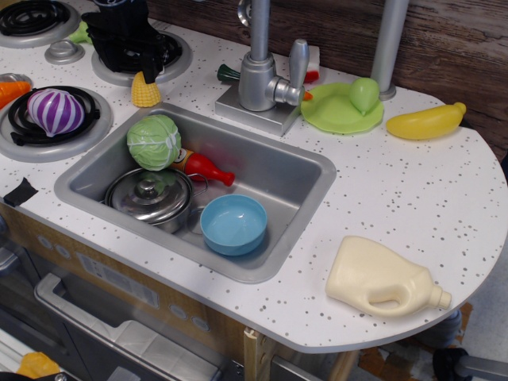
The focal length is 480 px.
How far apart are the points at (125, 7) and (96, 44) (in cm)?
7.5
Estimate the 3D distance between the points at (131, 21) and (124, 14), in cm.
1.7
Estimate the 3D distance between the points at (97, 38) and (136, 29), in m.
0.052
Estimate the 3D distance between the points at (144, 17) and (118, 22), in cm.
4.0
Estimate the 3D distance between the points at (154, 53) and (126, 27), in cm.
3.9
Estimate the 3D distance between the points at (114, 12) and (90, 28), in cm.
6.9
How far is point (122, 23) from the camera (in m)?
0.505
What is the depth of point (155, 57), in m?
0.536
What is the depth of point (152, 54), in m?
0.528
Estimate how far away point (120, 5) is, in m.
0.483
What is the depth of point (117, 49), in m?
0.582
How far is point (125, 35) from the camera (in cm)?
51.9
